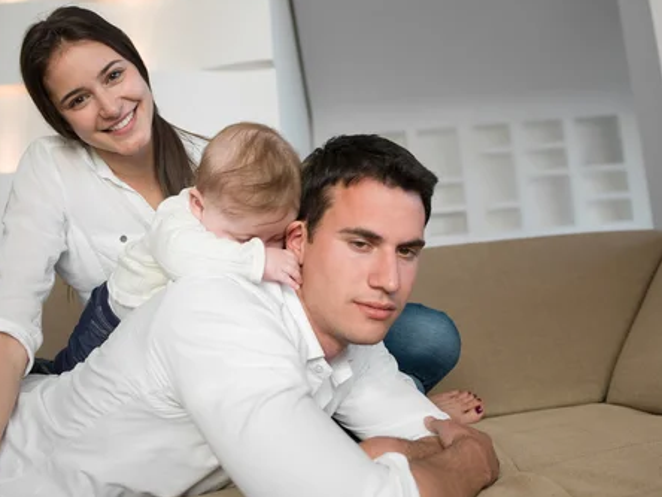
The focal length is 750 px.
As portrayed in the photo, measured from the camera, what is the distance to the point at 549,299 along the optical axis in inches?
71.5

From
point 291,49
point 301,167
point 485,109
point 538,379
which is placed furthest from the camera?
point 485,109

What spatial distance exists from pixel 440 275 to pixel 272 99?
115 cm

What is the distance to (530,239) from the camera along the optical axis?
6.36 ft

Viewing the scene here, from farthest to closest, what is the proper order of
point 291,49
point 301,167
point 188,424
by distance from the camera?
point 291,49, point 301,167, point 188,424

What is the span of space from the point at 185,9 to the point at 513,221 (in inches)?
140

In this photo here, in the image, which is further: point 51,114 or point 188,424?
point 51,114

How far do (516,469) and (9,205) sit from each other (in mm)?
909

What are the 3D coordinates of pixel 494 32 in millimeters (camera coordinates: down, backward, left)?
(-1396, -4872, -1051)

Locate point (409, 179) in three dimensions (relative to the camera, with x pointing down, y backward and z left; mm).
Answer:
(-92, -1009, -104)

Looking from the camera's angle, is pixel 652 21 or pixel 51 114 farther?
pixel 652 21

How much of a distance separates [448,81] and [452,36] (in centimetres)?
54

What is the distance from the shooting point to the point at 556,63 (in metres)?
5.35

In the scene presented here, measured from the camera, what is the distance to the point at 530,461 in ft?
3.72

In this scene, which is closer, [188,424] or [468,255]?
[188,424]

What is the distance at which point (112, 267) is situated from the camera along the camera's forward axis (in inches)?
53.9

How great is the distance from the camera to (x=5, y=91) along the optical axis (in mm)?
2846

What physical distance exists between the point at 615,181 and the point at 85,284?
17.2ft

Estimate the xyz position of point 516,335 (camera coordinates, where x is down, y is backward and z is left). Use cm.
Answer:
(20, -177, -43)

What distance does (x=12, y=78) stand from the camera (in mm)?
2814

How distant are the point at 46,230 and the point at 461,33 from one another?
407cm

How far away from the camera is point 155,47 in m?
2.80

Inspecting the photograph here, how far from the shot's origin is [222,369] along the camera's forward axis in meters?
0.79
